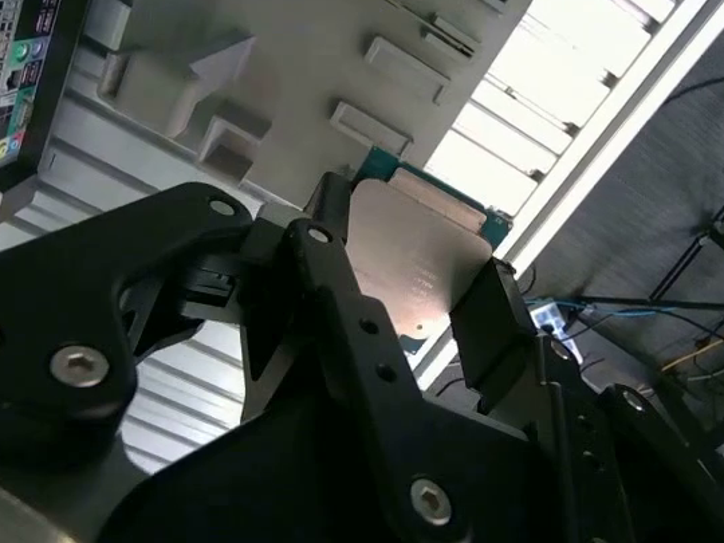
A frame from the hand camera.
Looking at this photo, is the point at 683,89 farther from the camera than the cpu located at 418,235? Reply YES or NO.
YES
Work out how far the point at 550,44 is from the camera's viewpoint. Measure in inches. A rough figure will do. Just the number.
14
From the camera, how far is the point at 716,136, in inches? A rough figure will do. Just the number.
46
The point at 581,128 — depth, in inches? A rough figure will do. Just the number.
15
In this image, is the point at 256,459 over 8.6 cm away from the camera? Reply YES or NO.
NO
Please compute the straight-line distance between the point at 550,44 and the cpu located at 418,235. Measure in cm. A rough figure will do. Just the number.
27
